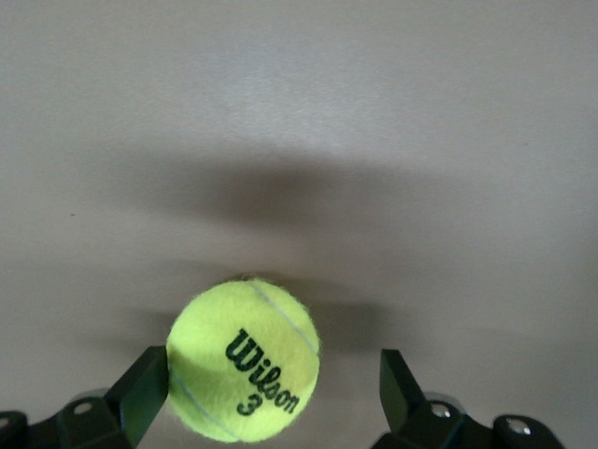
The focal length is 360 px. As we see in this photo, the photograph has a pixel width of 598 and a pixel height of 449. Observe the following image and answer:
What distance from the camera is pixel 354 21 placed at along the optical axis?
0.164 m

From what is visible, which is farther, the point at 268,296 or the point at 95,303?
the point at 95,303

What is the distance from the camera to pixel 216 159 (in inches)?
6.89

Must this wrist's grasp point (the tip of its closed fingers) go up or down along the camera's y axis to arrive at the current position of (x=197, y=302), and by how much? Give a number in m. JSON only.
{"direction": "up", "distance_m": 0.027}

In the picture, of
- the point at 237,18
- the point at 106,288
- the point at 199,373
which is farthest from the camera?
the point at 106,288

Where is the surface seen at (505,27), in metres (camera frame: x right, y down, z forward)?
(0.095, -0.092, 0.166)

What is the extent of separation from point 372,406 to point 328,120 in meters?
0.158

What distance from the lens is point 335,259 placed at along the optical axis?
0.186m

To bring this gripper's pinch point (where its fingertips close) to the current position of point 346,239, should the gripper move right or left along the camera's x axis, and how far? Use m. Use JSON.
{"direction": "right", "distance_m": 0.034}

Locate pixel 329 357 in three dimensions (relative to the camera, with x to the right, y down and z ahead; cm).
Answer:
(1.5, 7.2, 19.7)

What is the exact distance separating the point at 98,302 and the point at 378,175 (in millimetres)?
158

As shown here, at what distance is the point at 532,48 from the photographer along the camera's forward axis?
16.8 centimetres

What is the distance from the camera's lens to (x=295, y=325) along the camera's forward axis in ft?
0.488

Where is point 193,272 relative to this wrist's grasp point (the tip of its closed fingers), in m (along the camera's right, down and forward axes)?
(-0.044, -0.036, 0.022)

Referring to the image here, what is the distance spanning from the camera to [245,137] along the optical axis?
173 mm

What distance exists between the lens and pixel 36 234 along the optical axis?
0.590 ft

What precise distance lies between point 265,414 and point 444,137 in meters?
0.148

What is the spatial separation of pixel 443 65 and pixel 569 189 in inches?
3.56

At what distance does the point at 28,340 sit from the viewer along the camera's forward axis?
19.1 cm

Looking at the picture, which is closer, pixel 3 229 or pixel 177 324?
pixel 177 324

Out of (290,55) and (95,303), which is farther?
(95,303)

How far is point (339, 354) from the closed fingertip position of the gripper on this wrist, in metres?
0.047

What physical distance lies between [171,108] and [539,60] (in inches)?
6.90

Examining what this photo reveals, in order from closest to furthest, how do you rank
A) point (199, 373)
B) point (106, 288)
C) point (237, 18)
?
point (199, 373)
point (237, 18)
point (106, 288)

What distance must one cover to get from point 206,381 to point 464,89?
0.567ft

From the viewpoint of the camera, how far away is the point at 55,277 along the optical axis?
0.185 meters

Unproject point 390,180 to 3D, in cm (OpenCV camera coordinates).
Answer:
(4.4, -2.3, 17.9)
